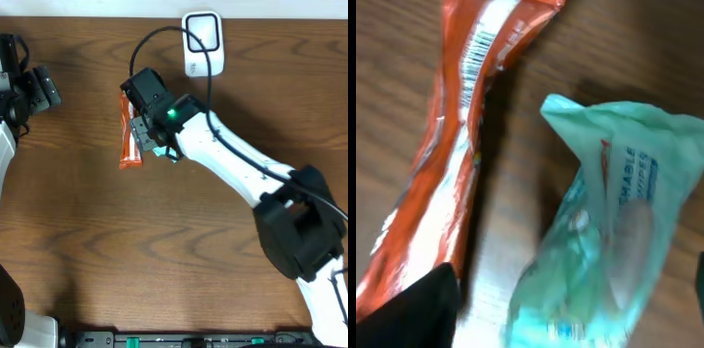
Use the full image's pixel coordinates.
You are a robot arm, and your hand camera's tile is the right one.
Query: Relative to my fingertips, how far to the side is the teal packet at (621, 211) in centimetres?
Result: right 2.0
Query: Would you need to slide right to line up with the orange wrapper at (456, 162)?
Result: no
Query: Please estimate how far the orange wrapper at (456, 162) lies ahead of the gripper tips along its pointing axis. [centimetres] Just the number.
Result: 4.7
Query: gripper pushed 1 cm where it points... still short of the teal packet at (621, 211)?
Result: yes
